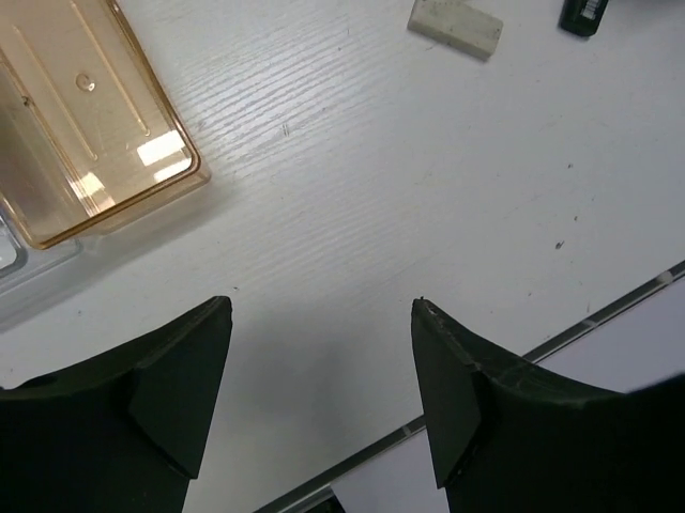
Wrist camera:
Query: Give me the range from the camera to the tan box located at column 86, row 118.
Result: Close to 230 mm.
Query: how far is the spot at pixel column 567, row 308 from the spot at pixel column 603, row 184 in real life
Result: I'd say 87 mm.
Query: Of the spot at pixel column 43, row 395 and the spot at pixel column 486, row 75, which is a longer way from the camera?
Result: The spot at pixel column 486, row 75, it's more distant.
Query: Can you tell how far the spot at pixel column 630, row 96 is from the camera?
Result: Looks like 278 mm.
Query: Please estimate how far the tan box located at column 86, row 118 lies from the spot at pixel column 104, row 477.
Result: Best guess: 220 mm.
